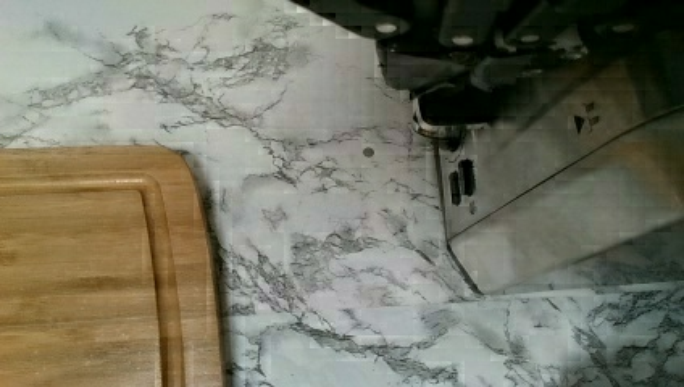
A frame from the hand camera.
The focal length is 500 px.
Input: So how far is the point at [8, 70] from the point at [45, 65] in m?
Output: 0.020
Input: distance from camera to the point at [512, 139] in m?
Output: 0.179
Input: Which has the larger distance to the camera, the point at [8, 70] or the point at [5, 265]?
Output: point at [8, 70]
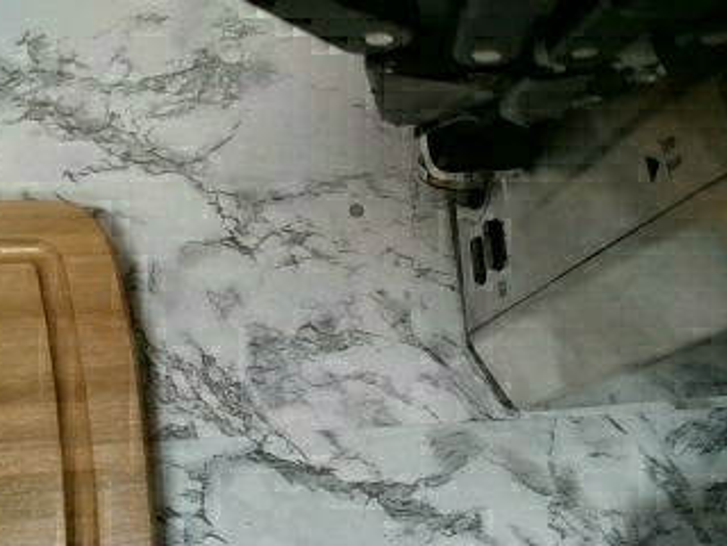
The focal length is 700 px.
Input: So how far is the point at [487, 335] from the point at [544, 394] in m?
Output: 0.026
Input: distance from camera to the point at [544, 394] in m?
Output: 0.222
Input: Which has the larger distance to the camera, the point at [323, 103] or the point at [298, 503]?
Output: point at [323, 103]
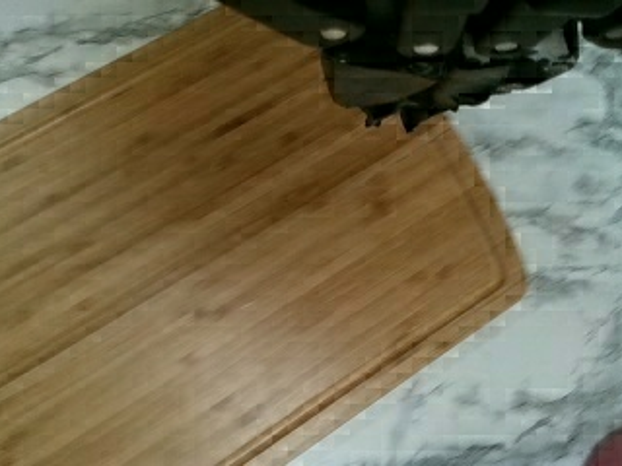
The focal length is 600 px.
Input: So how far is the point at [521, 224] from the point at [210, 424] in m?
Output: 0.263
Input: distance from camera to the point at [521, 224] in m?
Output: 0.450
